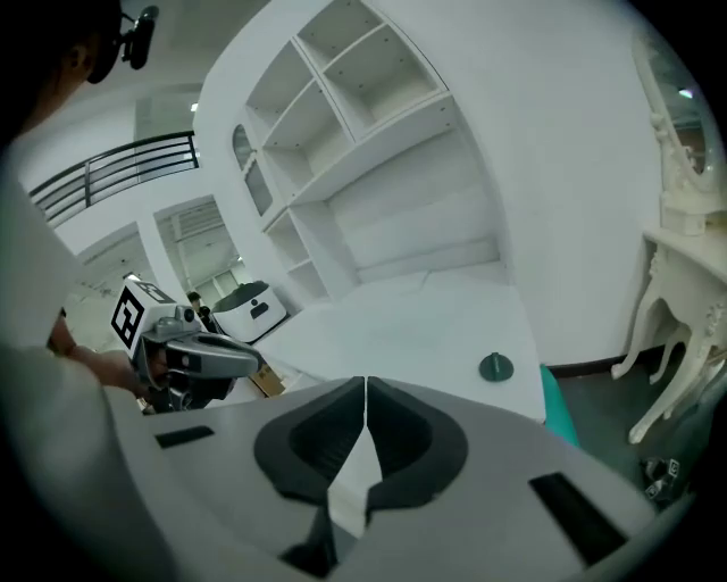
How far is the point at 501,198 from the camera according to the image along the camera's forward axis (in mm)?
310

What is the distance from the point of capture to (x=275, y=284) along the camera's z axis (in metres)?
1.57

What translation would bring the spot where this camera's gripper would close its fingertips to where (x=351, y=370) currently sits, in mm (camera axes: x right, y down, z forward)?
(-25, 121, 269)

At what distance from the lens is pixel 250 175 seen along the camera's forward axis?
0.67 metres

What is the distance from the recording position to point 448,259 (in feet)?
2.16

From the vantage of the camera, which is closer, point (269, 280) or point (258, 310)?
point (258, 310)

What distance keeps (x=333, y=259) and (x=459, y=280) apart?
57.4cm

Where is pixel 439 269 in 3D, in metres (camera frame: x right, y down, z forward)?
(0.315, -0.104, 0.699)

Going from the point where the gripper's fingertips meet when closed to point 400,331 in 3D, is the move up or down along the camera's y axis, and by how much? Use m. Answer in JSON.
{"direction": "down", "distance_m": 0.044}

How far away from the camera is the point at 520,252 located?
0.35 m

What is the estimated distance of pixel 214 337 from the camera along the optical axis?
181 mm

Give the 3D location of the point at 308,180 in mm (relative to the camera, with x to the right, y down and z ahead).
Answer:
(-287, -573, 747)

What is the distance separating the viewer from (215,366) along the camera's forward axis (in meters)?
0.13

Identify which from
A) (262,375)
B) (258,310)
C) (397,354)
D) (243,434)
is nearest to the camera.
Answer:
(243,434)

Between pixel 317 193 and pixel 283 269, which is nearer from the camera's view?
pixel 317 193

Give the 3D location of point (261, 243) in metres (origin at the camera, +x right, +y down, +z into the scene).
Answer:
(-0.919, -0.446, 1.356)

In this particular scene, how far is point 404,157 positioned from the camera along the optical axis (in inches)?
21.78

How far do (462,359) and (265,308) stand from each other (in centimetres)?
144.3

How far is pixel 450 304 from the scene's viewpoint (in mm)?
450

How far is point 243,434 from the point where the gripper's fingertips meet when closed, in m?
0.07

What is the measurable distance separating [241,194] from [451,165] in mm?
1614

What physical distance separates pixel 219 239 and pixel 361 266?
4.03 m

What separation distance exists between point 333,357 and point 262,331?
3.595ft

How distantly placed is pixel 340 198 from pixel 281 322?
1.15m

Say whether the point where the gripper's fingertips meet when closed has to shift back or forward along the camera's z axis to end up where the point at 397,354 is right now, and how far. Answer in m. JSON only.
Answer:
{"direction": "forward", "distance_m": 0.260}

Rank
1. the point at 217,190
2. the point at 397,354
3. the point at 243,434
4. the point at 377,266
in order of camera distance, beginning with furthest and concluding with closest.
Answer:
1. the point at 217,190
2. the point at 377,266
3. the point at 397,354
4. the point at 243,434
